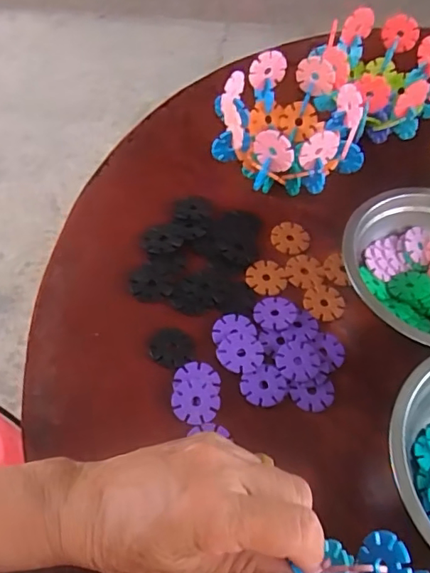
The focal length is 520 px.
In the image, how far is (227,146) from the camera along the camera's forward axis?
0.429 m

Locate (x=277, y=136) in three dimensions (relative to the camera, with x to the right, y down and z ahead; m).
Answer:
(0.046, -0.107, 0.394)

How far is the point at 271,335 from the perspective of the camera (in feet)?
1.243

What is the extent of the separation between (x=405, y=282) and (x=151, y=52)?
1.205 metres

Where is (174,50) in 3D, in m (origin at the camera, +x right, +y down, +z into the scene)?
(-0.098, -0.582, 1.409)

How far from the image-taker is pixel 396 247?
42.4 cm

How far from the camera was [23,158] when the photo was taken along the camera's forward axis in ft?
3.883

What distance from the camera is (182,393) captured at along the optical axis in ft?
1.145

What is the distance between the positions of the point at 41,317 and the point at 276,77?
0.274m

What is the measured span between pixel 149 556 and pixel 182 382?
16.0cm

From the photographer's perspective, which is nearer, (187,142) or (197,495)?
(197,495)

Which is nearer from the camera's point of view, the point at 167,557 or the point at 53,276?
the point at 167,557

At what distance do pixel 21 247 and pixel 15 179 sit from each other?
175mm

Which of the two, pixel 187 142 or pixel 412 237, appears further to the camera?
pixel 187 142

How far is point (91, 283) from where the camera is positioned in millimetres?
404

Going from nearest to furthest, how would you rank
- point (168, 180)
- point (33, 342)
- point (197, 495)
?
point (197, 495) < point (33, 342) < point (168, 180)

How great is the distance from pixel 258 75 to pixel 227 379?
255 mm

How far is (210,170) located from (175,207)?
0.158 ft

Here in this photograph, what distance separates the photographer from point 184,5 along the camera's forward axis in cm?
159.0

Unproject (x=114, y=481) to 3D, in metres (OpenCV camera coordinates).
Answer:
(-0.046, 0.090, 0.229)

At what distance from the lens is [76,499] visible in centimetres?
22.8

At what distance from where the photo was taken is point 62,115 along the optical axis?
1.278m

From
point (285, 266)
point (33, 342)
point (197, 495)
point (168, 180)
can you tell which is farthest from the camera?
point (168, 180)
